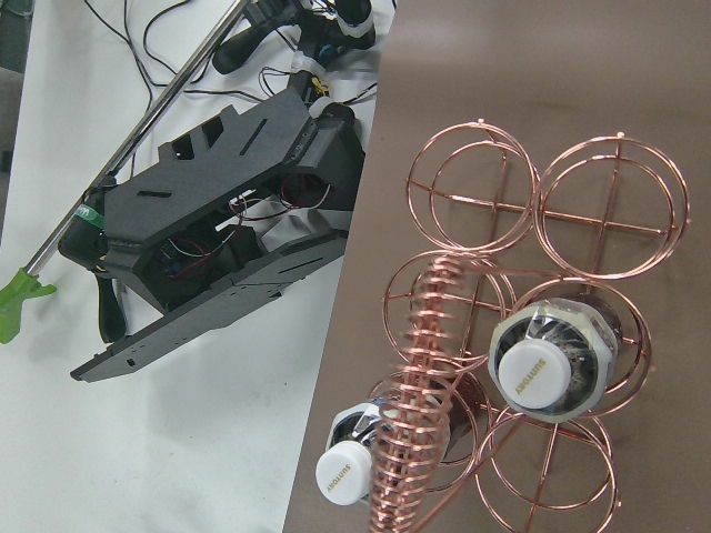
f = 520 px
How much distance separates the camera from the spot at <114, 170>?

69.6 centimetres

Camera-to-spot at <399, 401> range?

27.5 centimetres

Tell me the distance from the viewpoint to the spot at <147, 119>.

67.7 centimetres

